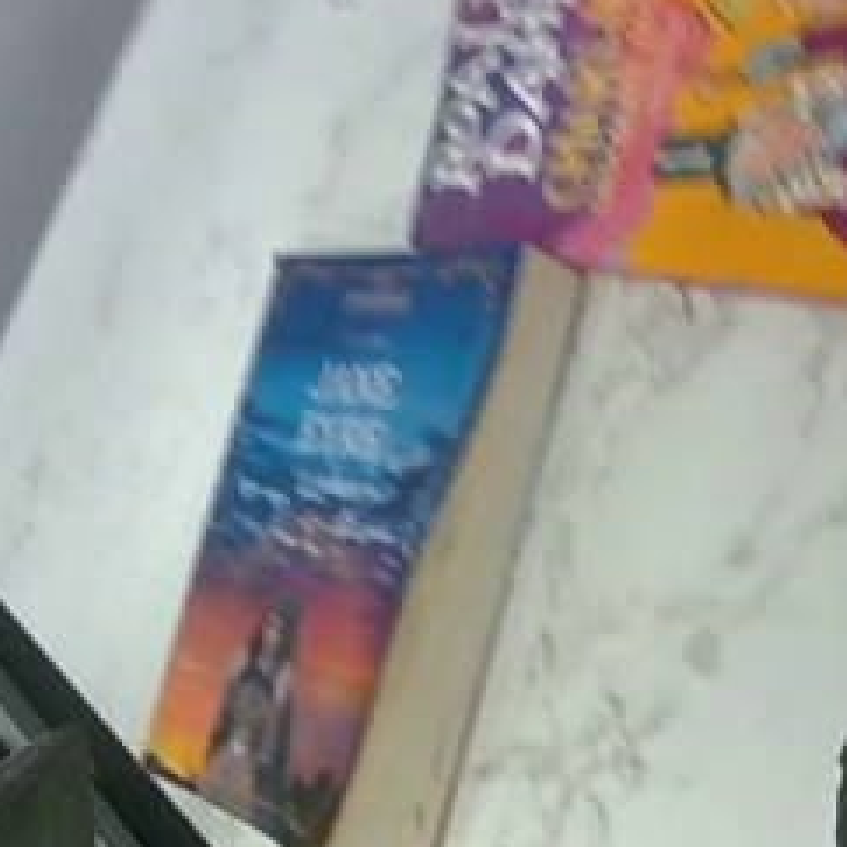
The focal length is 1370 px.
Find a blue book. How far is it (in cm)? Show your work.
Pixel: (365, 523)
Opposite edges: (280, 843), (434, 253)
Size in pixels = √((434 - 280)² + (843 - 253)²) = 610 px
Real size ≈ 20.6 cm
Distance from the camera = focal length · real size / size in pixels = 1370 · 20.6 / 610 = 46.3 cm
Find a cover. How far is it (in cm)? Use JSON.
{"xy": [684, 43], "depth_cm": 42.7}
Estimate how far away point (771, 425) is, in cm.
40.0
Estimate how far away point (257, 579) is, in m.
0.508
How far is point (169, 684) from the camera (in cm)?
53.7
